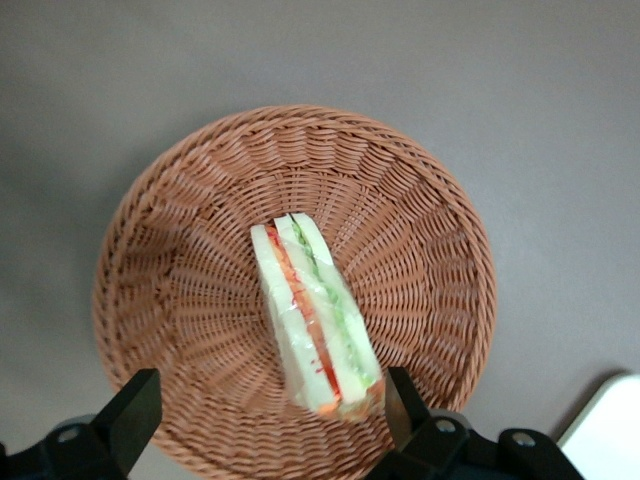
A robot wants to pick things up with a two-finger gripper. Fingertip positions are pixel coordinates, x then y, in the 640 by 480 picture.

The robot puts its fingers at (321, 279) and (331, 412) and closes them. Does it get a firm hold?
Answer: No

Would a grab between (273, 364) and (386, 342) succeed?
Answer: Yes

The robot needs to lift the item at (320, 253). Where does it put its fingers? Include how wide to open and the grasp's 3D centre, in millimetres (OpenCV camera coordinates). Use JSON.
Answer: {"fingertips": [[263, 376], [389, 318]], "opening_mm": 84, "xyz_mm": [2, 62, 234]}

